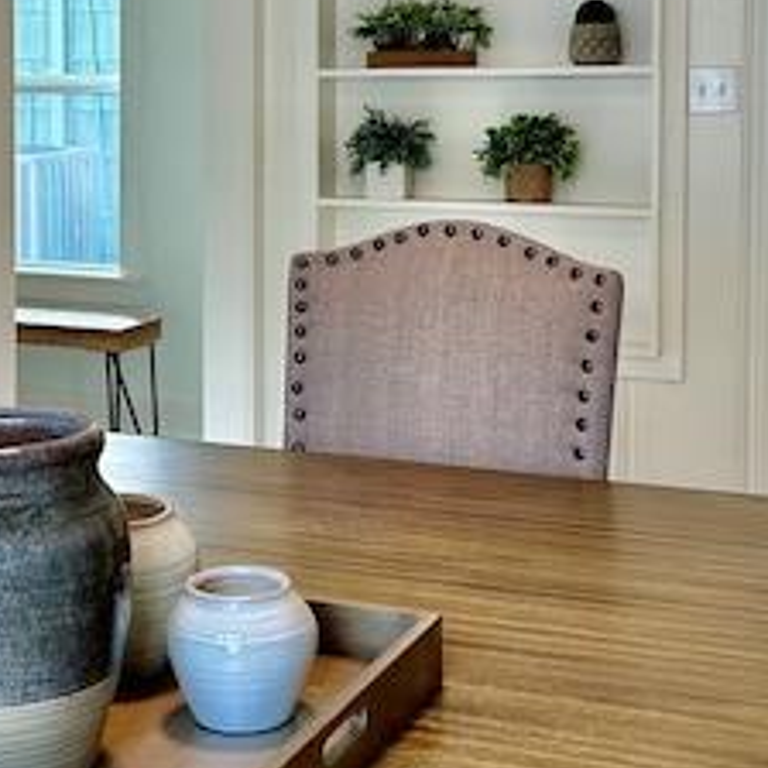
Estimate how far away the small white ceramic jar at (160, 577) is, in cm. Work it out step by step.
Edges: (155, 495), (157, 679)
True span ≈ 12.6 cm
Span in pixels = √((157 − 155)² + (679 − 495)²) = 184 px
Focal length ≈ 1550 px
Distance from the camera = focal length × true span / span in pixels = 1550 × 12.6 / 184 = 106.1 cm
